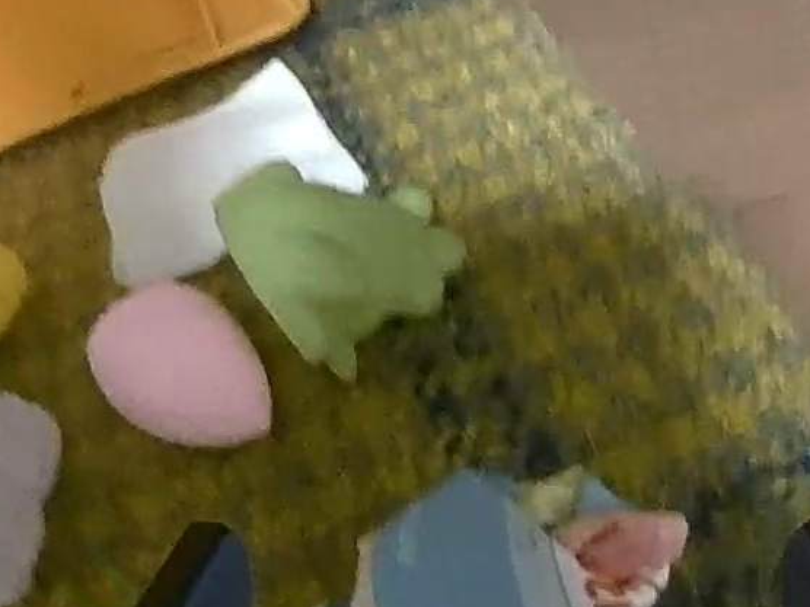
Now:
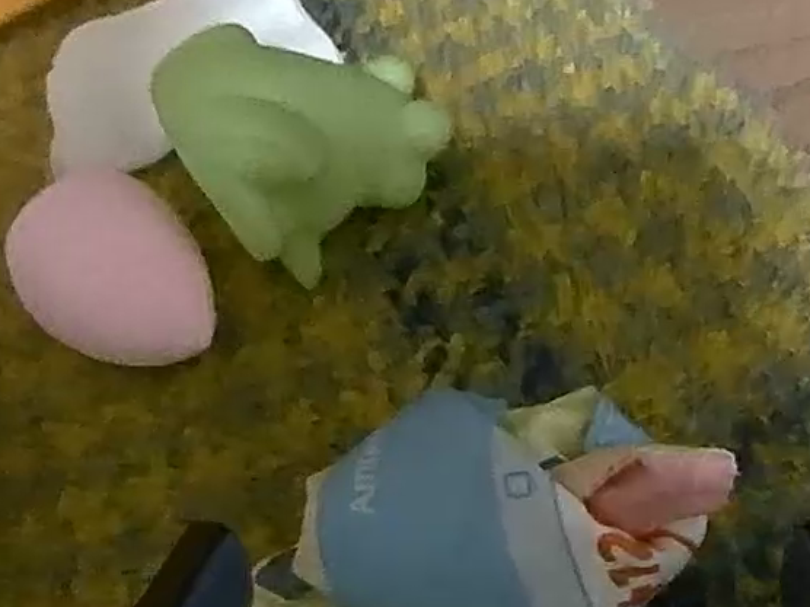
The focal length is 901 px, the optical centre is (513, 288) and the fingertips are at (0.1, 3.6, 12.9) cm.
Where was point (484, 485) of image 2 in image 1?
[499, 542]
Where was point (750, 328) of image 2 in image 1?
[710, 416]
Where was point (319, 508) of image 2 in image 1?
[372, 562]
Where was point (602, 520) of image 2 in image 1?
[588, 568]
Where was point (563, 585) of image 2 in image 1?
out of view
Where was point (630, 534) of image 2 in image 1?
[609, 578]
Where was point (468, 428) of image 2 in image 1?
[485, 498]
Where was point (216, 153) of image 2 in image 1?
[273, 276]
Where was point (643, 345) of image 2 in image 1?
[623, 431]
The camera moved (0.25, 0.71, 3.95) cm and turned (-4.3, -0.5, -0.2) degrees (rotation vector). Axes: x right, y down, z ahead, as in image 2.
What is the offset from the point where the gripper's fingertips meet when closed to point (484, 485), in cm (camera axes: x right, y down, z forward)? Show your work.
Match in image 1: (499, 542)
Lens distortion: small
Corrected for the turn = (499, 542) rotated by (4.3, 0.5, 0.2) degrees = (506, 470)
Parallax in x = 506 - 484 = 22 px
Pixels from centre = 506 - 513 = -7 px
Depth = (focal length * move right - pixels from centre * move ahead) / parallax = (901 * 0.25 - (-7) * 3.95) / 22 = (225.25 - (-27.65)) / 22 = 252.9 / 22 = 11.5 cm
Right of the camera = (x - centre x) * depth / focal length = (484 - 513) * 11.5 / 901 = -0.4 cm
Down from the camera = (y - centre y) * depth / focal length = (485 - 288) * 11.5 / 901 = 2.5 cm
Offset = (right, down, depth) - fingertips = (-0.4, 2.5, 11.5) - (0.1, 3.6, 12.9) = (-0.5, -1.1, -1.4) cm
Between the fingers? maybe
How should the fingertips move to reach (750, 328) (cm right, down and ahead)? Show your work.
Match in image 1: (710, 416)
Lens distortion: small
Corrected for the turn = (710, 416) rotated by (4.3, 0.5, 0.2) degrees = (716, 348)
Parallax in x = 716 - 750 = -34 px
Pixels from centre = 716 - 513 = 203 px
Depth = (focal length * move right - pixels from centre * move ahead) / parallax = (901 * 0.25 - 203 * 3.95) / (-34) = (225.25 - 801.85) / (-34) = -576.6 / (-34) = 17.0 cm
Right of the camera = (x - centre x) * depth / focal length = (750 - 513) * 17.0 / 901 = 4.5 cm
Down from the camera = (y - centre y) * depth / focal length = (328 - 288) * 17.0 / 901 = 0.8 cm
Offset = (right, down, depth) - fingertips = (4.5, 0.8, 17.0) - (0.1, 3.6, 12.9) = (4.4, -2.8, 4.1) cm
Between the fingers? no
